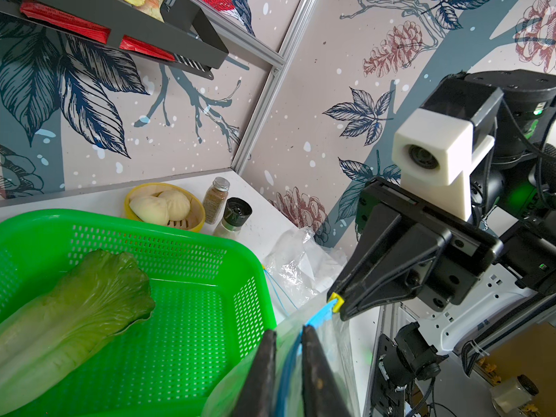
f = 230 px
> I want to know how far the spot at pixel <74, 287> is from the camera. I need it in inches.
Its depth is about 11.3 in.
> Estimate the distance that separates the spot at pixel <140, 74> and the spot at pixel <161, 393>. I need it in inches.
I'd say 23.0 in.
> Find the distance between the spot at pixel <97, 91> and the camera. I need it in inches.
The depth is 19.4 in.
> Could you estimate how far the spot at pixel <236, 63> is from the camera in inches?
Maybe 28.7 in.
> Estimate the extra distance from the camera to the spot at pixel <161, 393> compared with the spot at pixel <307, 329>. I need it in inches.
Looks like 9.8 in.
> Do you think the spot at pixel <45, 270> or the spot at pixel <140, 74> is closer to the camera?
The spot at pixel <45, 270> is nearer.
